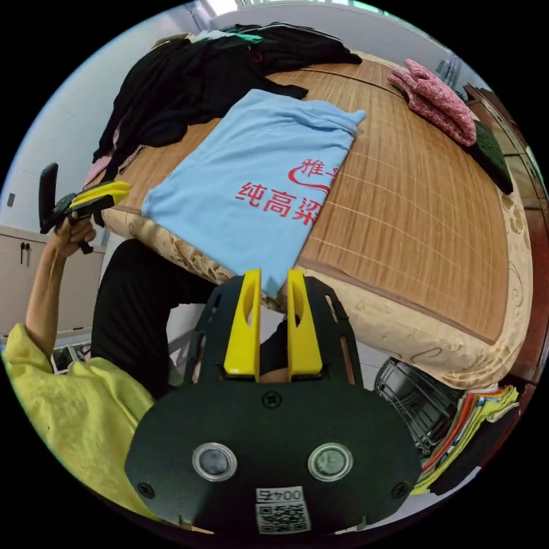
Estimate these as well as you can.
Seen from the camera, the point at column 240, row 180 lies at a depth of 28.5 centimetres.
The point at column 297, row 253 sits 26.8 centimetres from the camera.
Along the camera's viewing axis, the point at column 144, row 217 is 35.5 centimetres out.
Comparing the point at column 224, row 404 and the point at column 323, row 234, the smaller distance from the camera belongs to the point at column 224, row 404.
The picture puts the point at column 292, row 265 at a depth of 26.6 centimetres.
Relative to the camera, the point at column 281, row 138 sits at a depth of 28.1 centimetres.
